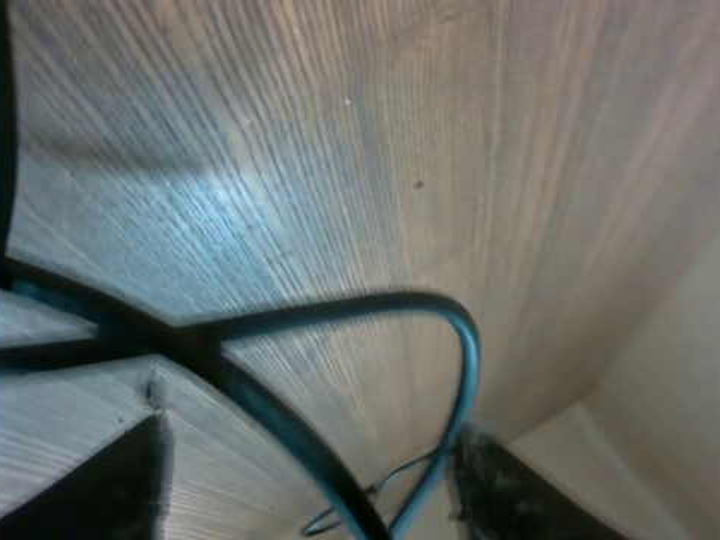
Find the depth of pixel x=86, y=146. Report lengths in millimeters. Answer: 120 millimeters
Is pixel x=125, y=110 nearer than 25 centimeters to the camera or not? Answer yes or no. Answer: Yes
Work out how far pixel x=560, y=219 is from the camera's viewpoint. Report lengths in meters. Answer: 0.300 meters
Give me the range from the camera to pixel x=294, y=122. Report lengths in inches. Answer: 5.9 inches
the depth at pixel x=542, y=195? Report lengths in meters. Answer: 0.266 meters
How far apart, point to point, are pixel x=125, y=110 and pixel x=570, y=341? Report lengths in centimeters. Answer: 53.1 centimeters
